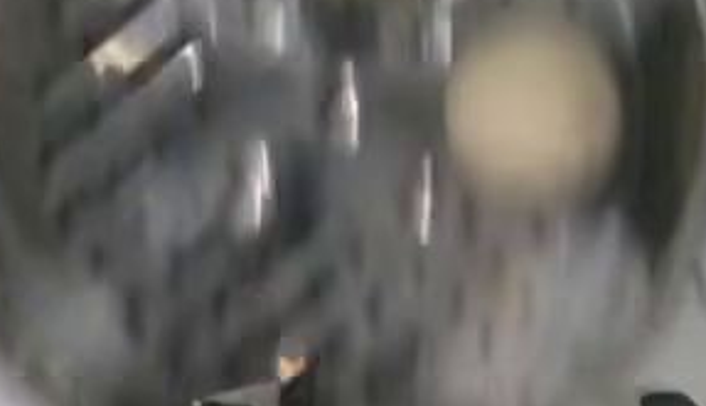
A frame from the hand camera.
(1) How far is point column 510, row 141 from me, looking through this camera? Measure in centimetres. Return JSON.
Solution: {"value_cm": 33.4}
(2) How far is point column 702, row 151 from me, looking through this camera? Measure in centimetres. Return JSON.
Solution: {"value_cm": 30.0}
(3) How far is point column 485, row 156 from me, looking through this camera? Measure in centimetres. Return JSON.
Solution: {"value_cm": 33.9}
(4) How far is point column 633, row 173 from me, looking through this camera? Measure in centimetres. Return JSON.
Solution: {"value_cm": 32.6}
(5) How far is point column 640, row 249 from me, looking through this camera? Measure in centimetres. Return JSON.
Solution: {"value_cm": 32.0}
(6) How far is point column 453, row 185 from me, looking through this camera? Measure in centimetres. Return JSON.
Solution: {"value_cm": 35.0}
